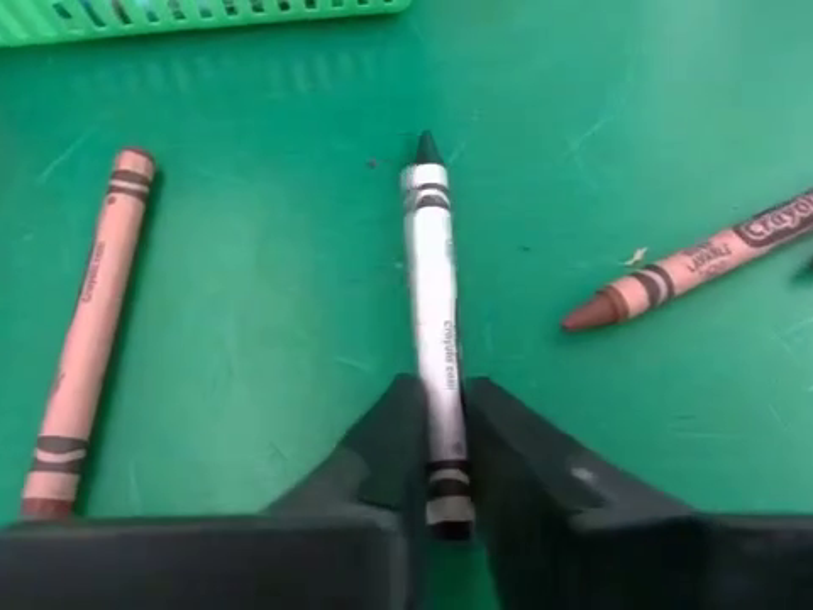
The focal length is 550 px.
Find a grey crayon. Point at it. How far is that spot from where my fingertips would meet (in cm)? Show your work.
Where the fingertips would meet: pixel (445, 406), depth ≈ 11.0 cm
Grey crayon: pixel (434, 270), depth ≈ 11.4 cm
Forward = object depth − fingertip depth = 11.4 − 11.0 = 0.4 cm
Right of the fingertips ≈ -0.2 cm
Down from the fingertips ≈ -2.7 cm
Straight-line distance = √(forward² + right² + down²) = √(0.4² + (-0.2)² + (-2.7)²) = 2.7 cm
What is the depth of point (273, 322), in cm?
12.0
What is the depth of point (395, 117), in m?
0.14
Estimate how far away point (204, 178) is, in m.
0.13
